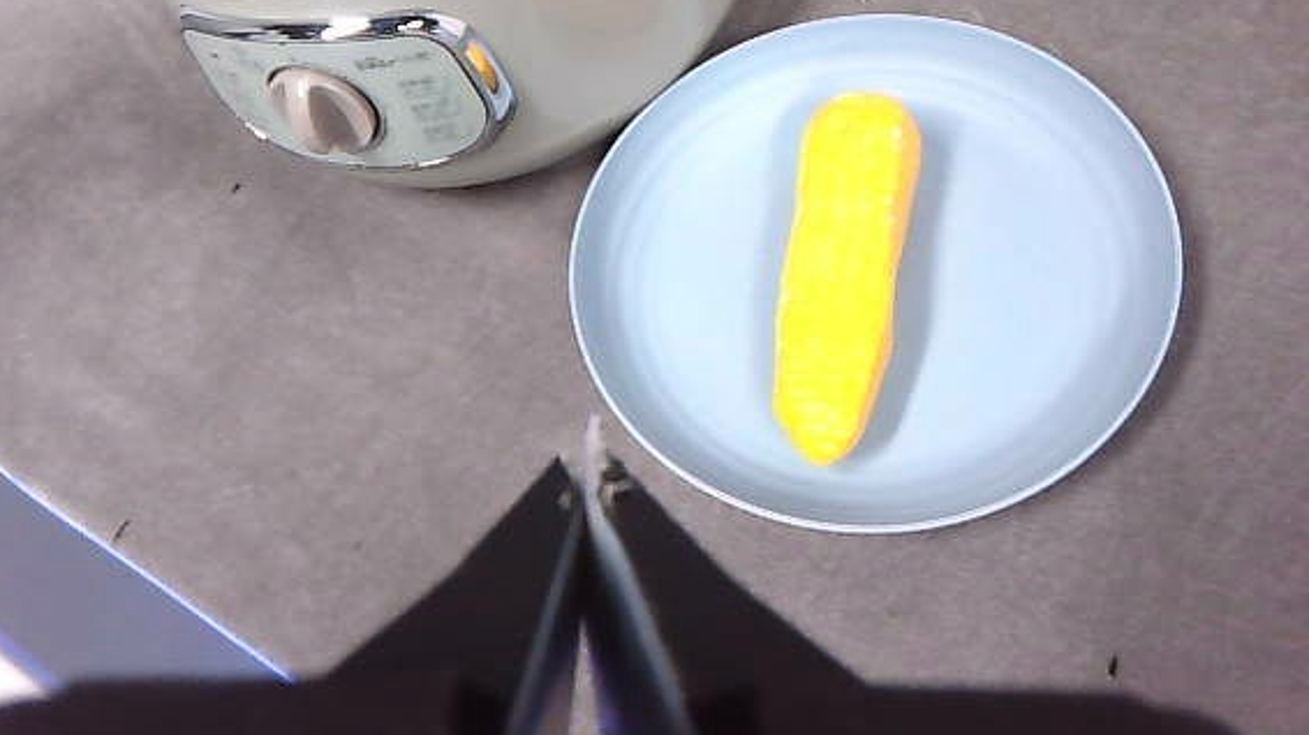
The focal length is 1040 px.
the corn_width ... 4 cm
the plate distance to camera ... 37 cm
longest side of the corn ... 13 cm
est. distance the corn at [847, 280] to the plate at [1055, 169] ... 10 cm
